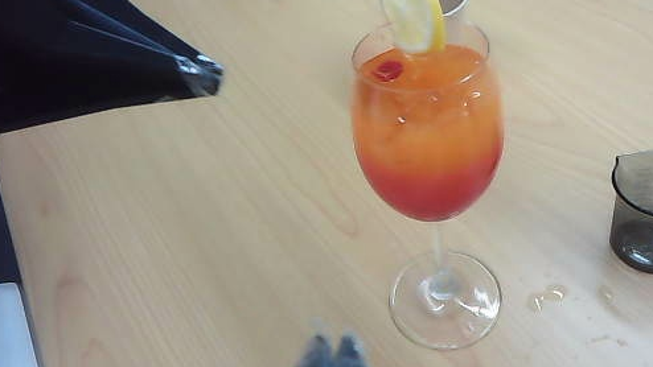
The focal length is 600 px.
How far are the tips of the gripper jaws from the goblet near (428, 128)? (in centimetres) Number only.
17.5
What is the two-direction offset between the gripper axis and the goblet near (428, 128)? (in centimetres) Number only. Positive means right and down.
(2.2, 6.3)
